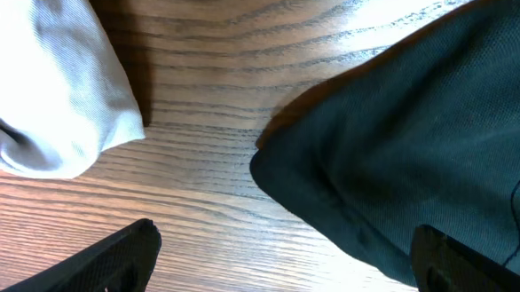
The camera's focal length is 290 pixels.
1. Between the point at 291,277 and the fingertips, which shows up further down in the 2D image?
The point at 291,277.
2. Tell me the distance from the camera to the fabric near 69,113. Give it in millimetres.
103
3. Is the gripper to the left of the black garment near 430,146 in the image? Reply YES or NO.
YES.
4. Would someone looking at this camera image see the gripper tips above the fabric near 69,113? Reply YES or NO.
NO.
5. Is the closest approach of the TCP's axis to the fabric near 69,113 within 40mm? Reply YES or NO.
NO.
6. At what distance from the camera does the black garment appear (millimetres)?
131
